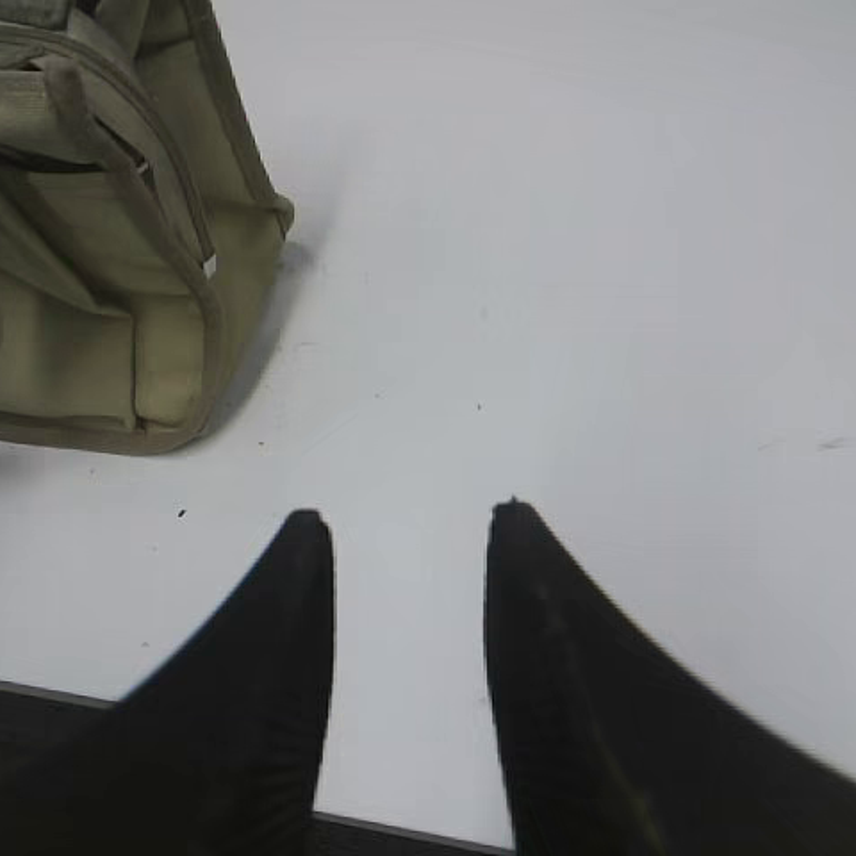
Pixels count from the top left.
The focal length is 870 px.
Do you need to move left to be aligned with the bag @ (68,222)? yes
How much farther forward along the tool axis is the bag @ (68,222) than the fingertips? ~0.239 meters
